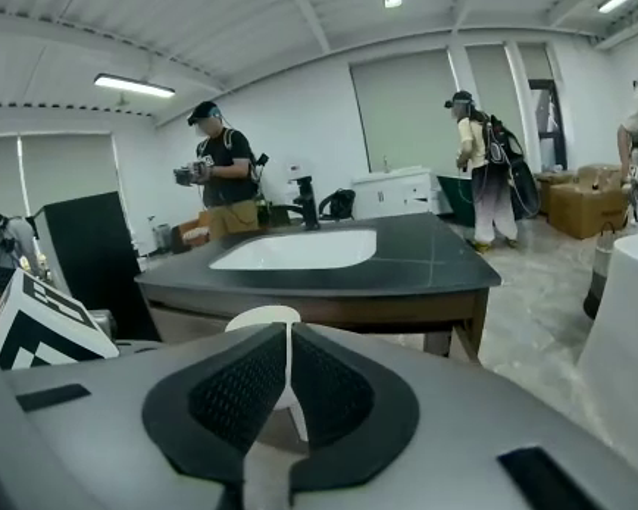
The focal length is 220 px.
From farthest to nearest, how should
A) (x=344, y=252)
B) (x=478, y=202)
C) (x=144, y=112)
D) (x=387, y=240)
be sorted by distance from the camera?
(x=144, y=112) → (x=478, y=202) → (x=344, y=252) → (x=387, y=240)

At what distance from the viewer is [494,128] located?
57.71 inches

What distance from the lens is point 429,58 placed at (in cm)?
231.9

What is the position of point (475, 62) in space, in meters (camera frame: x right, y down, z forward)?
(2.408, -2.643, 2.162)

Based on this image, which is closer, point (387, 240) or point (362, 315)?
point (362, 315)

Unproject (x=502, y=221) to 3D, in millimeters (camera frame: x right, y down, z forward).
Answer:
(1827, -260, 1898)

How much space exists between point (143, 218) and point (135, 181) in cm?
71.5

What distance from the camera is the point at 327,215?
280.4 cm

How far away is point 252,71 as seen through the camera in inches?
102.36

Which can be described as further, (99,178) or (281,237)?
(99,178)

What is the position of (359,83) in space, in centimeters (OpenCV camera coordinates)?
(66.0, -248.8, 265.8)

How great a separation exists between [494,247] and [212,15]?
371.4cm

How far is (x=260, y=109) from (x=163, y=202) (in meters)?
2.70

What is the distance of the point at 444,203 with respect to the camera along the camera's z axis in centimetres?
299.4

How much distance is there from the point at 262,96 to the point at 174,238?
9.468 feet

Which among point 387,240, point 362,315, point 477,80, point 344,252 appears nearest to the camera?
point 362,315

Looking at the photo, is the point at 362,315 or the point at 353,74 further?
the point at 353,74

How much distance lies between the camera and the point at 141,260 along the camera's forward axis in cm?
282.7

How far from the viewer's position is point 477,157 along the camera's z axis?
164.1 cm

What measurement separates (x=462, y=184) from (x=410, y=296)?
2.64 meters

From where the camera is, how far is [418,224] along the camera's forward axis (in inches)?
24.87

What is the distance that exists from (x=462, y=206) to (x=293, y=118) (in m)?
2.69

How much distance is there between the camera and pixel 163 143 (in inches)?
136.05
